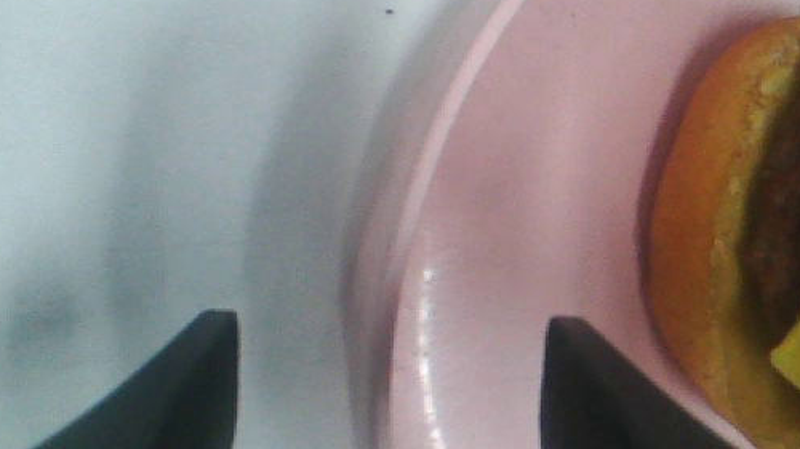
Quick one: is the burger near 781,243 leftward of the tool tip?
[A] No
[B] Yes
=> [A]
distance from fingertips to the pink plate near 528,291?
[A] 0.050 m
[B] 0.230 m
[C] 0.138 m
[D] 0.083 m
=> [A]
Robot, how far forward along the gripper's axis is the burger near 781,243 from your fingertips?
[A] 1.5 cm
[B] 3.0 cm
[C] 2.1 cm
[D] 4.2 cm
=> [D]
